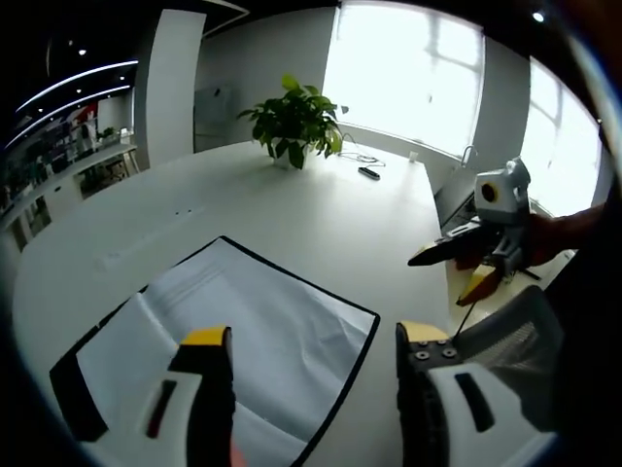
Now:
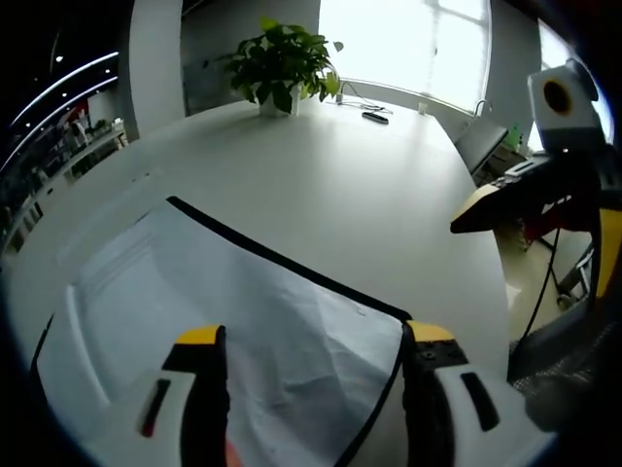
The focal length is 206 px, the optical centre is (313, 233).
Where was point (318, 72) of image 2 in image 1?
[326, 133]
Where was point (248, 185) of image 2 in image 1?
[280, 234]
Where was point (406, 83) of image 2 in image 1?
[401, 129]
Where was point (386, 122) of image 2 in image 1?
[378, 178]
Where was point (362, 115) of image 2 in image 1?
[358, 170]
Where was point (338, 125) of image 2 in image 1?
[338, 180]
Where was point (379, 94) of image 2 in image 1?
[375, 141]
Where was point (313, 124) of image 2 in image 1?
[318, 177]
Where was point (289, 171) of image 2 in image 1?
[306, 226]
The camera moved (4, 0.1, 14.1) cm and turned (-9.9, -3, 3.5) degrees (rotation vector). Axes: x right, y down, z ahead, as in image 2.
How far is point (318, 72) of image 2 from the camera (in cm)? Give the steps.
In image 1: (326, 133)
Lens distortion: too large to triangulate
Depth ≈ 48.8 cm
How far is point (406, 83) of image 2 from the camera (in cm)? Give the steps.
In image 1: (401, 129)
Lens distortion: too large to triangulate
Depth ≈ 150.3 cm
